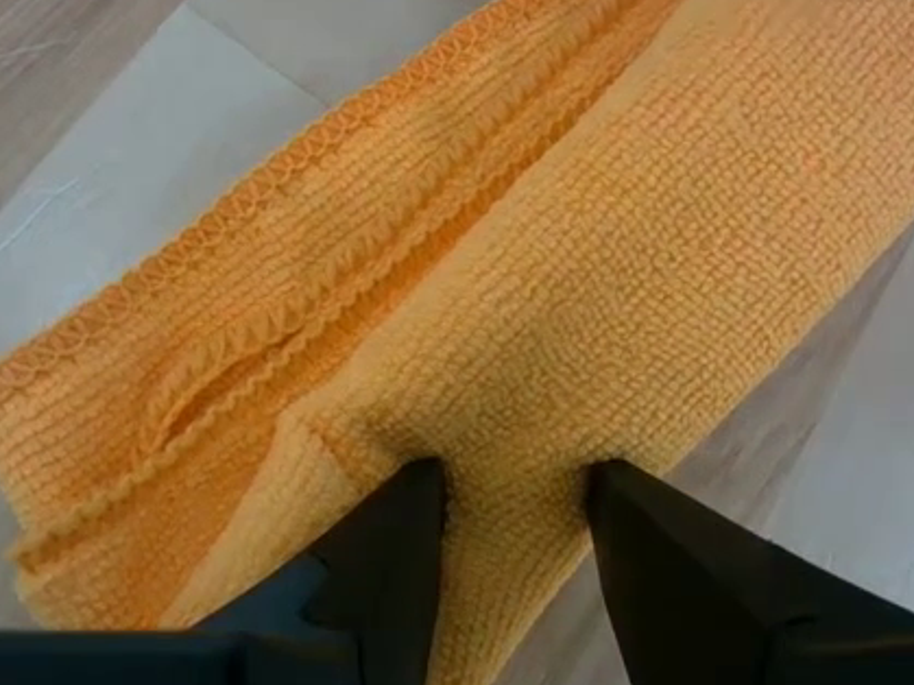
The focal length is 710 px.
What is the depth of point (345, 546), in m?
0.07
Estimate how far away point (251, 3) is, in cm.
11.5
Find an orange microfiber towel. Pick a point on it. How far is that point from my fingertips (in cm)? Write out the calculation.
Where the fingertips would meet: at (508, 491), depth ≈ 11.0 cm
Orange microfiber towel: at (502, 282), depth ≈ 10.2 cm
Ahead = object depth − fingertip depth = 10.2 − 11.0 = -0.8 cm
Right of the fingertips ≈ -0.1 cm
Down from the fingertips ≈ -3.1 cm
Total distance = √(ahead² + right² + down²) = √((-0.8)² + (-0.1)² + (-3.1)²) = 3.2 cm
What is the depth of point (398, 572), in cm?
7.2
